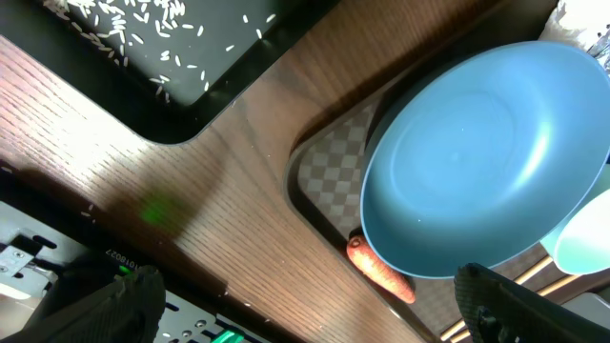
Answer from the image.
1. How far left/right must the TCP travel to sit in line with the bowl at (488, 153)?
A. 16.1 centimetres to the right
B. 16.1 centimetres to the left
A. 16.1 centimetres to the right
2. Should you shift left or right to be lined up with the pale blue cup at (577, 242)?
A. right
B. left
A. right
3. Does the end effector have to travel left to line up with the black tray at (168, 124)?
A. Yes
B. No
A. Yes
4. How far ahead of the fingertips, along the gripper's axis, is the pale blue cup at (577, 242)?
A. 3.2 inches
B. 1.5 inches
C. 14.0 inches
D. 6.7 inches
D. 6.7 inches
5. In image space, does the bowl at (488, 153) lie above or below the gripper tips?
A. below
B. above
B. above
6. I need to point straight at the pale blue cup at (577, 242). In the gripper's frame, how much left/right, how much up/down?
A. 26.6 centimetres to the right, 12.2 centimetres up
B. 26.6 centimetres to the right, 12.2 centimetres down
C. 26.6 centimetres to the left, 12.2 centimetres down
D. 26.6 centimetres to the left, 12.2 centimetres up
B. 26.6 centimetres to the right, 12.2 centimetres down
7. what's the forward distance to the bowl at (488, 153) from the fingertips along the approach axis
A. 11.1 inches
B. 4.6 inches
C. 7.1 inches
C. 7.1 inches
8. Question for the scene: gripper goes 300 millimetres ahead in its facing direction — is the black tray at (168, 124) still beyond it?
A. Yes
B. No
B. No
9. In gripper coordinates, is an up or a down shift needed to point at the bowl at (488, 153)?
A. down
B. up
A. down
